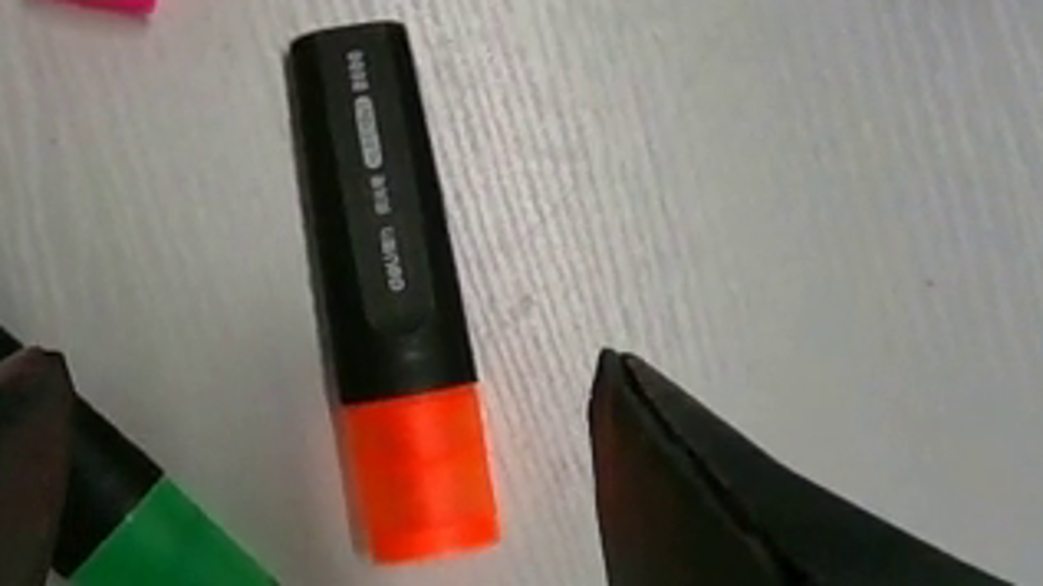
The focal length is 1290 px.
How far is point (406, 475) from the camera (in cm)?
24.8
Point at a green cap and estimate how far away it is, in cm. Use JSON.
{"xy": [172, 577], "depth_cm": 24.3}
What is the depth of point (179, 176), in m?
0.26
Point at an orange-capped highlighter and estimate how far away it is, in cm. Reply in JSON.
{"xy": [416, 452], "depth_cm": 24.8}
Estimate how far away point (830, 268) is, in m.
0.27
